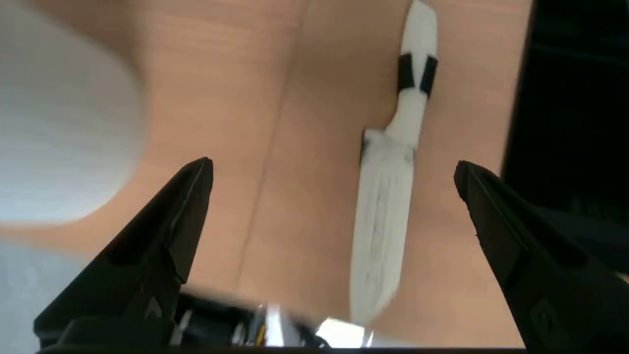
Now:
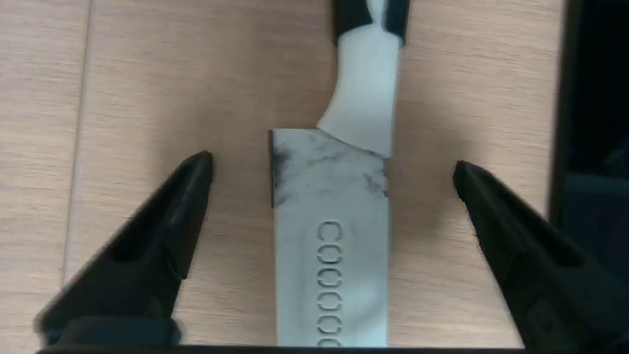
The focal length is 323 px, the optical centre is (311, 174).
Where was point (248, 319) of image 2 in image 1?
[338, 226]
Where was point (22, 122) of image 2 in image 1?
[250, 117]
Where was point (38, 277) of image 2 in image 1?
[245, 189]
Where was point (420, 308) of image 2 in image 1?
[429, 235]
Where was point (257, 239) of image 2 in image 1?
[348, 187]
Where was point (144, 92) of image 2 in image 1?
[306, 110]
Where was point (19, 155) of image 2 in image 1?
[246, 132]
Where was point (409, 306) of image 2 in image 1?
[423, 233]
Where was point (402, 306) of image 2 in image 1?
[419, 232]
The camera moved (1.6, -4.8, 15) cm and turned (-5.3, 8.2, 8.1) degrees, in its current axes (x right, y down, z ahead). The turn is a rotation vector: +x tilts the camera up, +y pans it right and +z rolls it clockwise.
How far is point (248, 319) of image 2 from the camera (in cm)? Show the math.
Match in image 1: (338, 226)
Lens distortion: small
Without the rotation = (338, 226) rotated by (5.3, -8.2, -8.1) degrees = (297, 195)
Disparity in y = 195 - 319 = -124 px
Pixels from centre = 195 - 174 = 21 px
Depth = (focal length * move down - pixels from centre * move ahead) / disparity = (323 * (-4.8) - 21 * 15) / (-124) = (-1550.4 - 315) / (-124) = -1865.4 / (-124) = 15.0 cm
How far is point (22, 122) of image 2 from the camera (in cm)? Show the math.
Match in image 1: (250, 117)
Lens distortion: small
Without the rotation = (250, 117) rotated by (5.3, -8.2, -8.1) degrees = (189, 96)
Disparity in x = 189 - 22 = 167 px
Pixels from centre = 189 - 311 = -122 px
Depth = (focal length * move right - pixels from centre * move ahead) / disparity = (323 * 1.6 - (-122) * 15) / 167 = (516.8 - (-1830)) / 167 = 2346.8 / 167 = 14.1 cm
